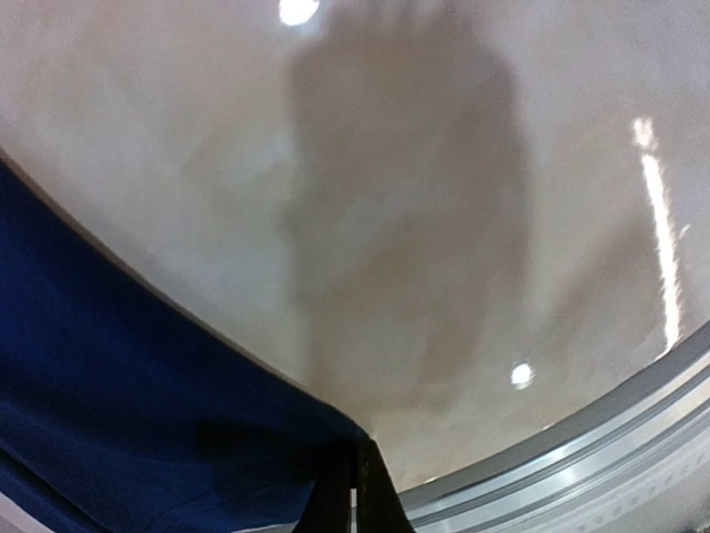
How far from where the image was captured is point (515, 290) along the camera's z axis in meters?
0.073

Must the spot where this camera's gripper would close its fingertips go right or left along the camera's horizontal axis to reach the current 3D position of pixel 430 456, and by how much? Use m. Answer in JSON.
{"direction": "right", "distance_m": 0.023}

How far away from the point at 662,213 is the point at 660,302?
2.7 centimetres

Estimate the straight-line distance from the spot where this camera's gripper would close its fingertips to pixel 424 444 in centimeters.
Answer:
2.0

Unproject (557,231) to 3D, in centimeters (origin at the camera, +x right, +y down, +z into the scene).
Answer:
(4.0, -0.6, 6.7)

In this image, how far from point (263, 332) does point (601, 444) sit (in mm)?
122

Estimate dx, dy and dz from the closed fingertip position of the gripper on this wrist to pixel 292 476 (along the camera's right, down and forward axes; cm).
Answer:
(-1.9, 1.3, 0.8)

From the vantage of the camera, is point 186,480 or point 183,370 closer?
point 183,370

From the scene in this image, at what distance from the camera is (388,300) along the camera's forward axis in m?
0.074

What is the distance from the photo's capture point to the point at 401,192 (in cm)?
6.4

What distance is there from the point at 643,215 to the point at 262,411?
100 millimetres

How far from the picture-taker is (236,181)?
6.2cm

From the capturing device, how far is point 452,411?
0.090 metres

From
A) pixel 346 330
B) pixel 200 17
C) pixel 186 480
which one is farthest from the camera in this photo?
pixel 186 480

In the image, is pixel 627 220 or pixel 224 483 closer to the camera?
pixel 627 220

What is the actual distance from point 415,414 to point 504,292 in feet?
0.130

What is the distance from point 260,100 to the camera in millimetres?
56

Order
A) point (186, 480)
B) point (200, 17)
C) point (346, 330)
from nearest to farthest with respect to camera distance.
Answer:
point (200, 17) → point (346, 330) → point (186, 480)

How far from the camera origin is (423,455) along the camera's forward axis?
99mm

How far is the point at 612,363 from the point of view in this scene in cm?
8.5

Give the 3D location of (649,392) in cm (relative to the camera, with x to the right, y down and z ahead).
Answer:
(9.8, 4.3, 9.3)

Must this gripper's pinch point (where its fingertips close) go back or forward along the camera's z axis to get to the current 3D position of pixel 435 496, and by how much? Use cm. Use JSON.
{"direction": "forward", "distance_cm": 2.0}

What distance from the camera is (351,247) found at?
6.8 cm

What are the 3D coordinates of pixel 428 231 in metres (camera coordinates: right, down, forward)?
(0.014, -0.005, 0.067)

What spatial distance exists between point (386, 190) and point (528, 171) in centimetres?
2.6

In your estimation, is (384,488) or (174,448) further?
(174,448)
